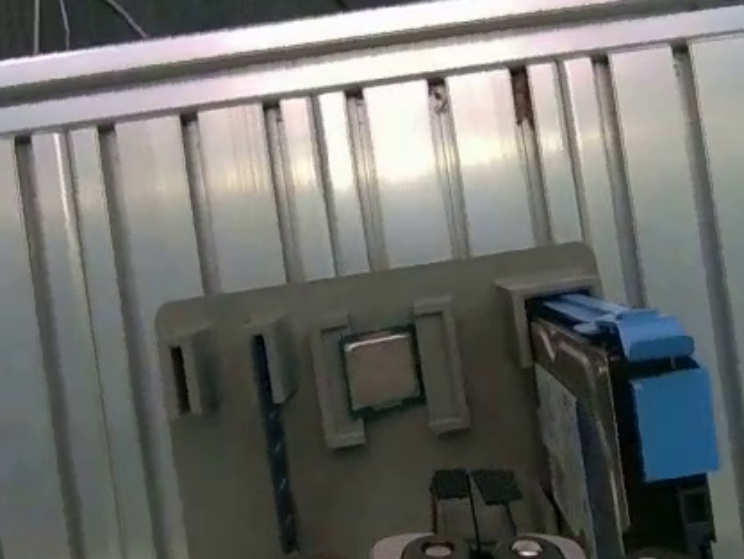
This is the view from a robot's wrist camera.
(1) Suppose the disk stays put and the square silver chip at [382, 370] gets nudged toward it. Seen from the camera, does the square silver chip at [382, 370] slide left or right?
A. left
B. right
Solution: B. right
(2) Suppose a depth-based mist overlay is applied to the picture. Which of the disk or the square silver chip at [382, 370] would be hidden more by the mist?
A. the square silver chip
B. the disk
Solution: A. the square silver chip
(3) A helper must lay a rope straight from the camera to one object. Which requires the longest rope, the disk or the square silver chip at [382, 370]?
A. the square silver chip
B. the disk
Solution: A. the square silver chip
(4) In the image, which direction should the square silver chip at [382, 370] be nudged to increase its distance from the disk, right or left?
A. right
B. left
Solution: B. left
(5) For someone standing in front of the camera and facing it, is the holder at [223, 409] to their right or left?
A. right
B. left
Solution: A. right
